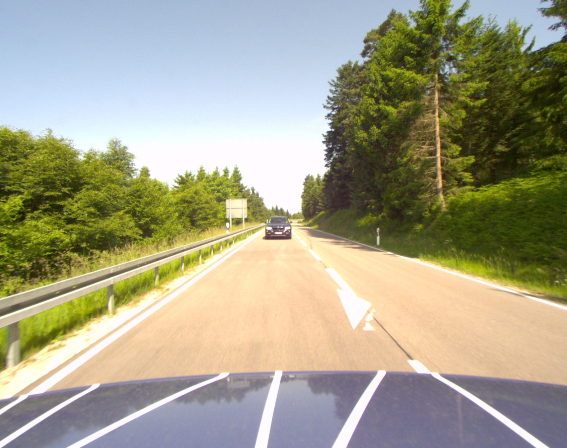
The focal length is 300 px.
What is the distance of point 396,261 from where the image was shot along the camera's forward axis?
41.7ft

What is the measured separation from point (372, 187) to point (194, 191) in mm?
20204

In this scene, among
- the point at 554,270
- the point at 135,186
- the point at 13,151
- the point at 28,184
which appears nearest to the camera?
the point at 554,270

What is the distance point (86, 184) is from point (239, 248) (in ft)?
26.2

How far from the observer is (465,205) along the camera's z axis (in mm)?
15033

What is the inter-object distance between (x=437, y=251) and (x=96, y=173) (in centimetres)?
1637

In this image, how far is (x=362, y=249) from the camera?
17.7 m

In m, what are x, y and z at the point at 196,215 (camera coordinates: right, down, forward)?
(-9.94, -0.99, 34.60)

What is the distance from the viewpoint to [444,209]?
687 inches

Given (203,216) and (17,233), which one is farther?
(203,216)

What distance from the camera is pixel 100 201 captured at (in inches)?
510

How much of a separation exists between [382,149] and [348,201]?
31.5 metres

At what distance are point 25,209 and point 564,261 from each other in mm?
18956

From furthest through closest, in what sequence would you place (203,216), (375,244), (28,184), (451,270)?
(203,216) > (375,244) > (28,184) > (451,270)

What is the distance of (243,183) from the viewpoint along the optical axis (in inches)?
2524

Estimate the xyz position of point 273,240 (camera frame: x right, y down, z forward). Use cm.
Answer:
(-78, 121, 2210)

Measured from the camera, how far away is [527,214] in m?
11.6

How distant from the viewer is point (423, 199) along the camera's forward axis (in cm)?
1786

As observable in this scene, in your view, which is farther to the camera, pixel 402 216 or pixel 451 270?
pixel 402 216

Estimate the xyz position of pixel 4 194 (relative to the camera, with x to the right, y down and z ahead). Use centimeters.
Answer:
(-1241, -130, 1334)

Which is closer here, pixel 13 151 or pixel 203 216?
pixel 13 151

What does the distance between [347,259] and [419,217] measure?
7348mm

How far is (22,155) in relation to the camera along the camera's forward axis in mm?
11835
